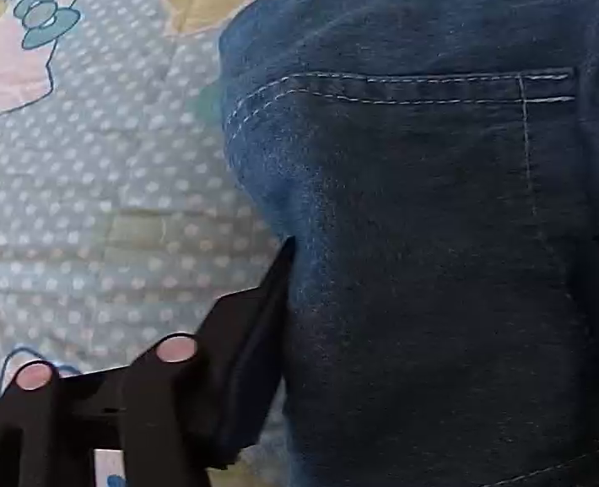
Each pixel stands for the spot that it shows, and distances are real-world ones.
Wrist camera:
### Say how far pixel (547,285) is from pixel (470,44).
5.6 cm

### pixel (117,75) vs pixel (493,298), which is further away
pixel (117,75)

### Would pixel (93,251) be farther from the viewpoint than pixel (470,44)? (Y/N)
Y

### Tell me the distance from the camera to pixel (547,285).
9.4 cm

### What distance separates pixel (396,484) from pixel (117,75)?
14.6 cm

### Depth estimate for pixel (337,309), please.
9.6 cm

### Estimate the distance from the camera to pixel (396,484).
9.0 cm

